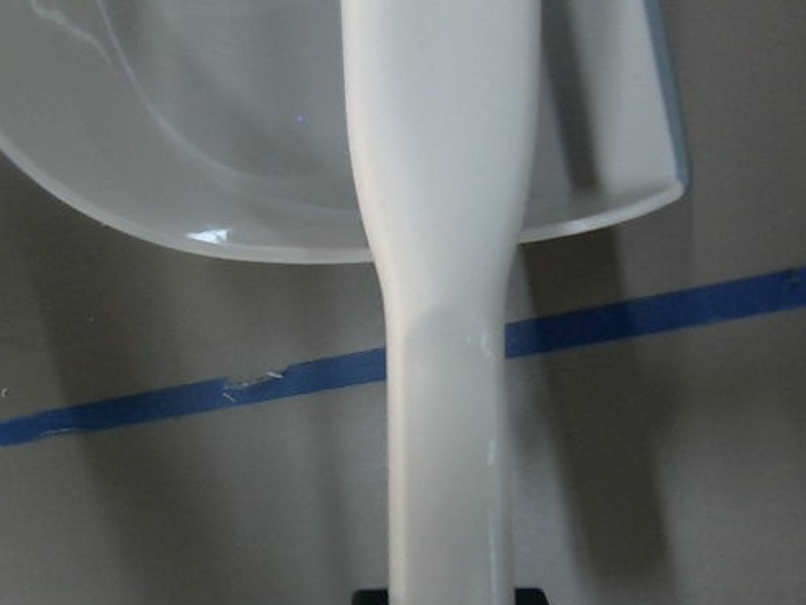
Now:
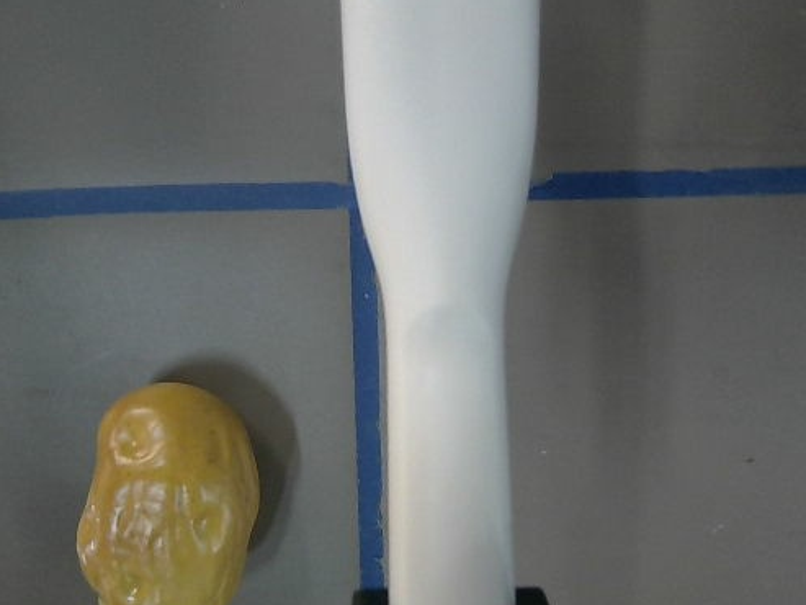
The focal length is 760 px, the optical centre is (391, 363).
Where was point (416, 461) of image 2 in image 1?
moved
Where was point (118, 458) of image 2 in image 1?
out of view
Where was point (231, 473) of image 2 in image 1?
out of view
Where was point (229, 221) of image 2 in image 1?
out of view
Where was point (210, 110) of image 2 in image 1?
out of view
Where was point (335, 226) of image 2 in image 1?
out of view
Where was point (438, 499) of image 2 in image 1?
moved
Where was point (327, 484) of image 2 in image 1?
out of view
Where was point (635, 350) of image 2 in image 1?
out of view
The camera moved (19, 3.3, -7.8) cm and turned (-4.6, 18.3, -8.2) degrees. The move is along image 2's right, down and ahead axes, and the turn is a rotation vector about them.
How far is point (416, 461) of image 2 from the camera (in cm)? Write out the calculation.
Same point in image 1: it moved, so can't triangulate
Estimated depth ≈ 13.5 cm
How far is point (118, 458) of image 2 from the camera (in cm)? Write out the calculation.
Same point in image 1: out of view, so can't triangulate
Estimated depth ≈ 26.0 cm
